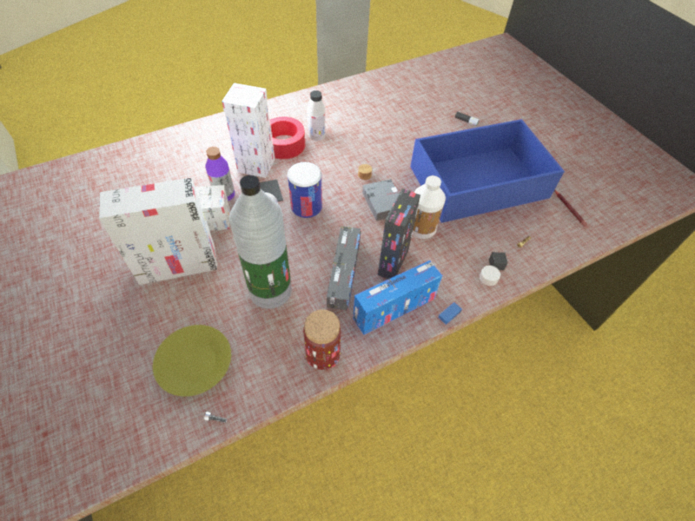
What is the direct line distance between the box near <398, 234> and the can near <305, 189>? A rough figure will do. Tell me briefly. Around 25 cm.
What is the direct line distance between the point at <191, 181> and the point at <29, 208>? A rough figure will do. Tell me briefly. Around 50 cm.
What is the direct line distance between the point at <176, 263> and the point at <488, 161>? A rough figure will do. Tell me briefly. Around 80 cm.
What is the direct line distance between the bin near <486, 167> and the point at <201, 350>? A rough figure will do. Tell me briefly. Around 82 cm.
